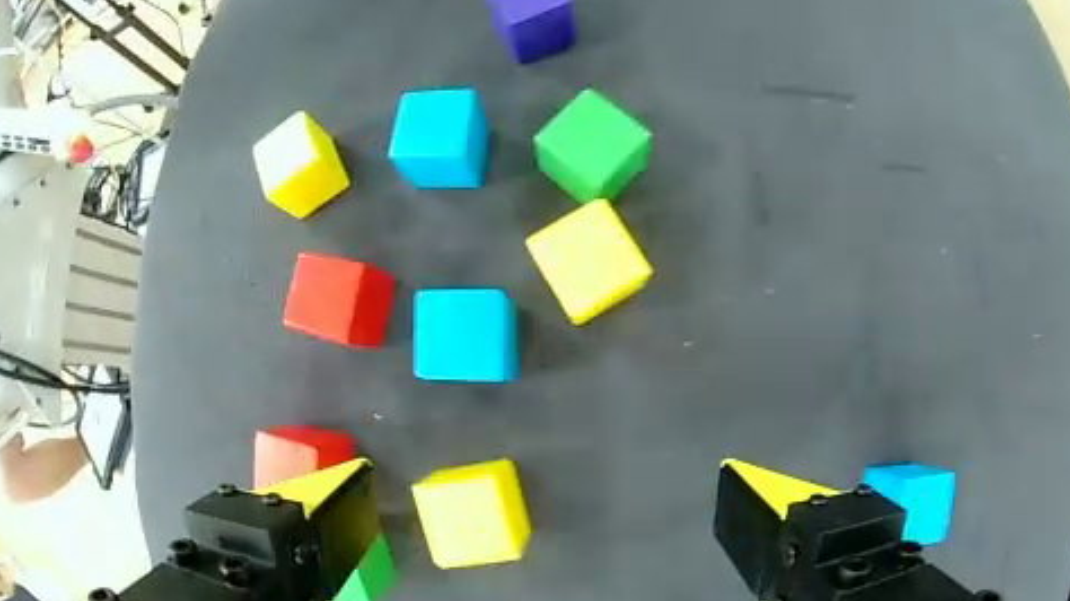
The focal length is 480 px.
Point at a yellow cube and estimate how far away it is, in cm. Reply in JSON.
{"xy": [590, 260], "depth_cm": 15.2}
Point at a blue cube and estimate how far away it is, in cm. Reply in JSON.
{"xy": [466, 328], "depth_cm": 15.1}
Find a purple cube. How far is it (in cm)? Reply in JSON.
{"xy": [531, 5], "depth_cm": 17.2}
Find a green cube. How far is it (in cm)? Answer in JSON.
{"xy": [590, 147], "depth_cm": 15.9}
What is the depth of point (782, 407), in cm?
16.8
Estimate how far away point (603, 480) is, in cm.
16.9
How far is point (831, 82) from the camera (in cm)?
18.9
